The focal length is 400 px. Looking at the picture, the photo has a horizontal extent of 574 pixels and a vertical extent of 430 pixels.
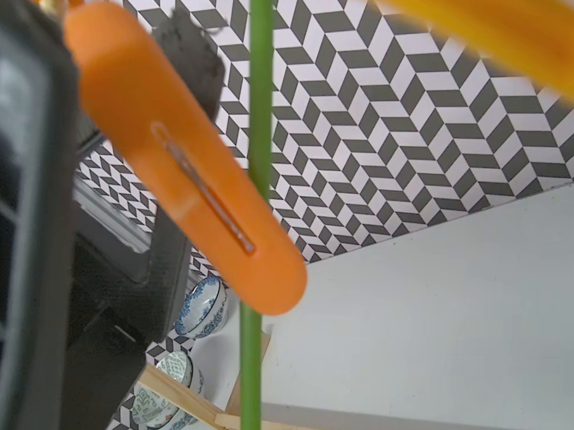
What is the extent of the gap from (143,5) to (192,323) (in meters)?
0.453

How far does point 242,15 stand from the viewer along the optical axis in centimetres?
40.2

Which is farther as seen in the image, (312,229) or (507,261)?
(312,229)

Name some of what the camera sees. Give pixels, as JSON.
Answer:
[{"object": "orange peg", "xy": [183, 165]}, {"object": "thin green stem", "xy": [253, 381]}]

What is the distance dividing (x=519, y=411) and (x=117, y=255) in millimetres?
339

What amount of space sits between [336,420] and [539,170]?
30.5 cm

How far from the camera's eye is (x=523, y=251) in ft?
1.371

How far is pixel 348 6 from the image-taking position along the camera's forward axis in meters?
0.383

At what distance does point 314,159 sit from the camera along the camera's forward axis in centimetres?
50.6

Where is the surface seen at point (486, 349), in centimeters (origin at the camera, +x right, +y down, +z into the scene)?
(17.2, 11.3, 37.0)

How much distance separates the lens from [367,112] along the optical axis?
0.449m

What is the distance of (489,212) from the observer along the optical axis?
1.562ft

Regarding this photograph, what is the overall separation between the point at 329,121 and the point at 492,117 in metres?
0.150

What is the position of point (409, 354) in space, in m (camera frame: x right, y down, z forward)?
(0.120, 0.133, 0.412)

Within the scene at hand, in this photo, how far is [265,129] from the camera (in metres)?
0.083

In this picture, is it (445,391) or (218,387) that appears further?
(218,387)

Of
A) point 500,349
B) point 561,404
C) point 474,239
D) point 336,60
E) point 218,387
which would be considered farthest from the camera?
point 218,387

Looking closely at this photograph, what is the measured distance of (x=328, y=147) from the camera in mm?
490
